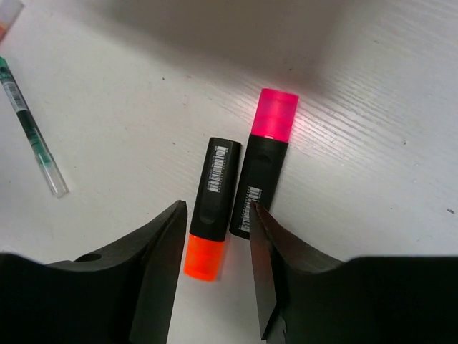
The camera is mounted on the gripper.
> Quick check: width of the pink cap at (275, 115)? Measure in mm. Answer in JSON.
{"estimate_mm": 24}
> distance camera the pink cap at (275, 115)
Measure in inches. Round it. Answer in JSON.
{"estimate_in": 7}
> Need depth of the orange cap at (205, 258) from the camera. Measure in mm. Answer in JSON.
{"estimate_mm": 206}
